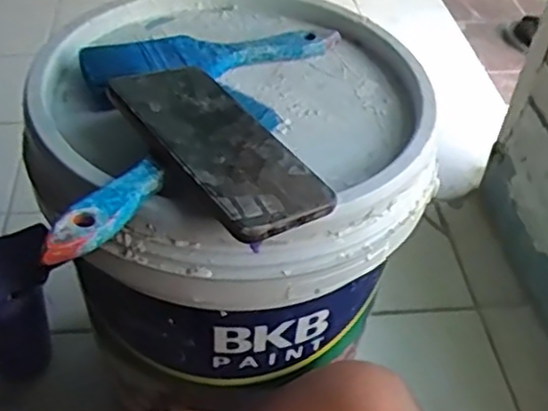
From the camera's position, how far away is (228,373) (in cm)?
52.6

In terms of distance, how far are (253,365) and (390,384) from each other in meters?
0.11

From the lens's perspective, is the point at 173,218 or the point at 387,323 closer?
the point at 173,218

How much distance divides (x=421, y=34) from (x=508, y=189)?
53.5 centimetres

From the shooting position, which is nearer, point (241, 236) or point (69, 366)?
point (241, 236)

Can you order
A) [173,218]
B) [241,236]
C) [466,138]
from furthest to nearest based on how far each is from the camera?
[466,138] → [173,218] → [241,236]

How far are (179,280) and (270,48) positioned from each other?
0.22 metres

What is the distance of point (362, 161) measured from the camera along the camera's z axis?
470 mm

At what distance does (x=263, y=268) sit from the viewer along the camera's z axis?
1.385 feet

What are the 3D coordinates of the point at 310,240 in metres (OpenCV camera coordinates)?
(0.023, 0.022, 0.420)

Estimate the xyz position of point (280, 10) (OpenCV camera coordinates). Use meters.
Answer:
(0.006, -0.175, 0.602)

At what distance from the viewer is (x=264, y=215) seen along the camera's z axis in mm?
376

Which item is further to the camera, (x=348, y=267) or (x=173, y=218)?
(x=348, y=267)

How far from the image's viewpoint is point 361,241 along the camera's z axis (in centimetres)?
44.1

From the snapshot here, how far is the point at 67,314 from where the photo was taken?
826mm

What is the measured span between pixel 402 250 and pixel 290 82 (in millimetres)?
407

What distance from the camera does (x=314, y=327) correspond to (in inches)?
20.08

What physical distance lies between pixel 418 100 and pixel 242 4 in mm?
202

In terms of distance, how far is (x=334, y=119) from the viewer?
0.51 metres

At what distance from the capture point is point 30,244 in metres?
0.66

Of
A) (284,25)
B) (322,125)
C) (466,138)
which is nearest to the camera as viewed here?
(322,125)

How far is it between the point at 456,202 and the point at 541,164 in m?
0.16

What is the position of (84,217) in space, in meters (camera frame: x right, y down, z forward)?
(-0.101, 0.006, 0.365)
